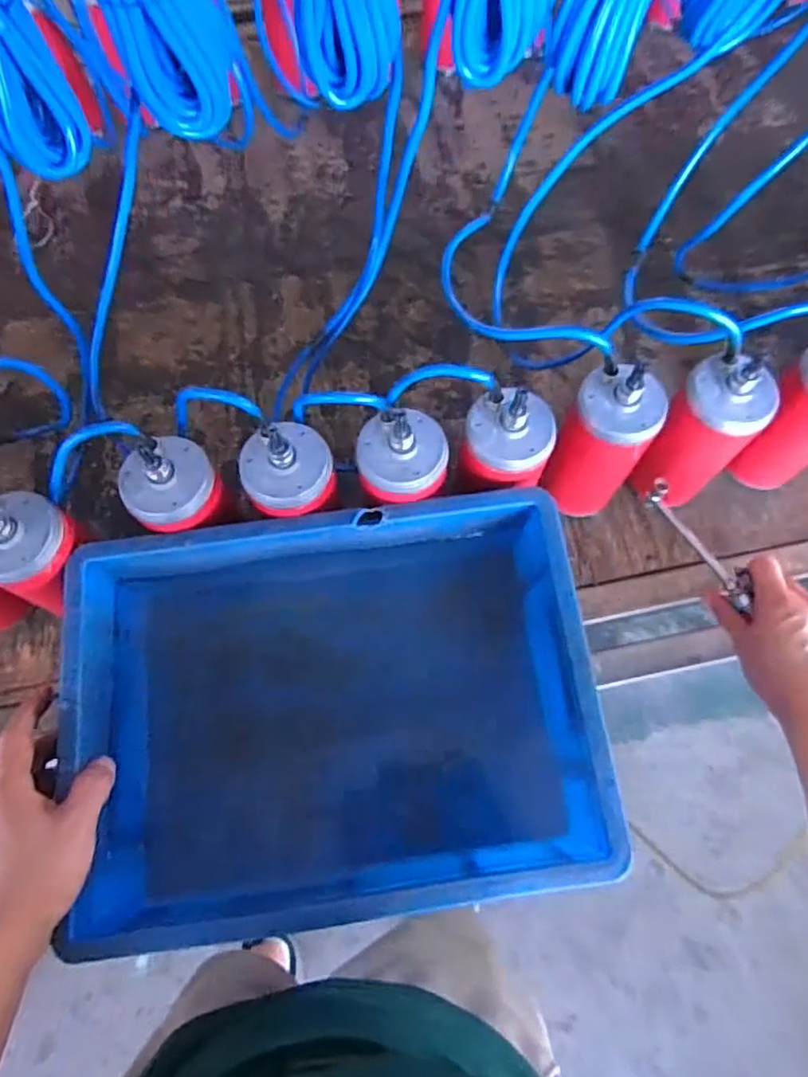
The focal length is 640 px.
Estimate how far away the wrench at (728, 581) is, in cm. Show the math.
Edge pixels: (653, 484), (753, 604)
True size across the line of sight ≈ 14.8 cm
Apparent size = √((753 - 653)² + (604 - 484)²) = 156 px
Distance from the camera = focal length · true size / apparent size = 640 · 14.8 / 156 = 60.7 cm
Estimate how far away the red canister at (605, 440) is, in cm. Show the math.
Edge pixels: (651, 372), (558, 510)
True size across the line of sight ≈ 15.3 cm
Apparent size = √((651 - 558)² + (510 - 372)²) = 166 px
Distance from the camera = focal length · true size / apparent size = 640 · 15.3 / 166 = 59.0 cm
